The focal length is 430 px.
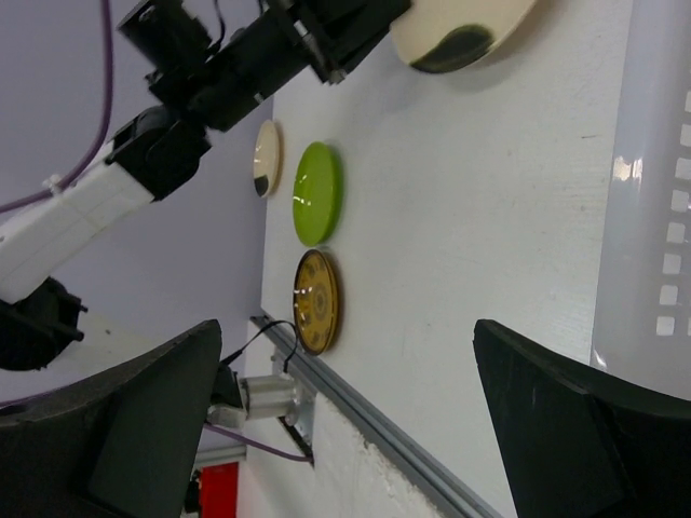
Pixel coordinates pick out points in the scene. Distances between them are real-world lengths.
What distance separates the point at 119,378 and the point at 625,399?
0.100m

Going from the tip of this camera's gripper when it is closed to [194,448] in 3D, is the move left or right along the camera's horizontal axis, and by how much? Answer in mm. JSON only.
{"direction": "left", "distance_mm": 43}

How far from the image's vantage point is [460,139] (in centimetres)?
35.9

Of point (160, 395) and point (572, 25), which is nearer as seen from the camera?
point (160, 395)

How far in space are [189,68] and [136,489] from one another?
352 millimetres

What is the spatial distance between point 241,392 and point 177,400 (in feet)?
1.840

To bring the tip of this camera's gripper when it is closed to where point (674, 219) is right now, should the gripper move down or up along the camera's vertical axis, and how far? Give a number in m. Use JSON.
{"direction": "up", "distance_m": 0.037}

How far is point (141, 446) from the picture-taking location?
9.2 centimetres

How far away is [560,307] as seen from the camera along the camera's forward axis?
270mm

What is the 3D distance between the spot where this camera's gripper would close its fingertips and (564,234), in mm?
188

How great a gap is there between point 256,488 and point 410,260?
2.351 feet

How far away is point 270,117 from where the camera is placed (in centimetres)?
88.9

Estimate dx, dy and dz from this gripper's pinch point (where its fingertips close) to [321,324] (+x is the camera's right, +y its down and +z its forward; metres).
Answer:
(-0.040, 0.065, 0.451)

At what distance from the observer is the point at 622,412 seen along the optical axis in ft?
0.223

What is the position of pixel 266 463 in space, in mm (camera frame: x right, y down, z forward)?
(-165, 395, 825)

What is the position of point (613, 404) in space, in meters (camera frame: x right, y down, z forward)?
(0.045, 0.024, 0.072)

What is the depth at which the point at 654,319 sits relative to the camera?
0.137 meters

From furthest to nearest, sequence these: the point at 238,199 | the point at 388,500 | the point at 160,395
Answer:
the point at 238,199 > the point at 388,500 > the point at 160,395

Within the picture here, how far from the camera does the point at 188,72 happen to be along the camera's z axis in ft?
1.176

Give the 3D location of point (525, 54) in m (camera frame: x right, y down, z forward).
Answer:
(0.124, -0.148, 0.299)

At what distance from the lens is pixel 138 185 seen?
0.391 m

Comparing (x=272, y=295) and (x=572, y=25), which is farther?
(x=272, y=295)

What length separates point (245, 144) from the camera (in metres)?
0.884

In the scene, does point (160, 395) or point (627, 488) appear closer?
point (627, 488)

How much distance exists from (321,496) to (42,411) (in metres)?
0.595

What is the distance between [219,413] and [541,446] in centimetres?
58.2

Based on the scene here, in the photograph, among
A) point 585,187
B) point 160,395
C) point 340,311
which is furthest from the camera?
point 340,311
